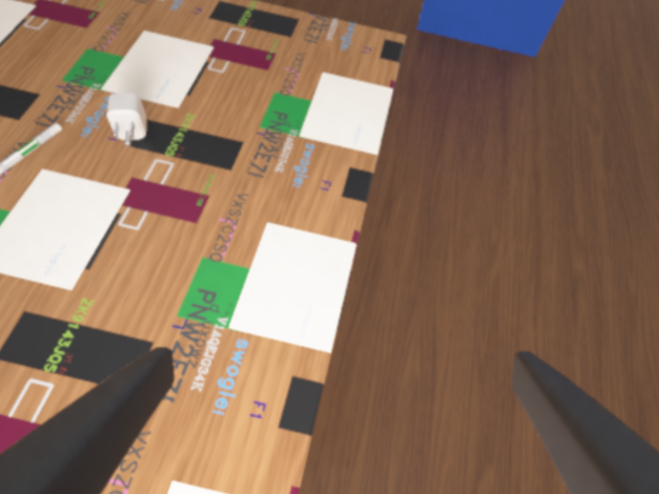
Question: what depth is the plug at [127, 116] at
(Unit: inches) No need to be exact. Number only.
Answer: 17

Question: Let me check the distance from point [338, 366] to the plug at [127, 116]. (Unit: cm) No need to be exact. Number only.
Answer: 76

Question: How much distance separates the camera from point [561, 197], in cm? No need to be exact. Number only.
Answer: 133

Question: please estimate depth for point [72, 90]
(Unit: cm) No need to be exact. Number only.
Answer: 47

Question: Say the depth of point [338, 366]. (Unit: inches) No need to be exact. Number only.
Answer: 41

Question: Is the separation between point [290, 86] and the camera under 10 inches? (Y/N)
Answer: N

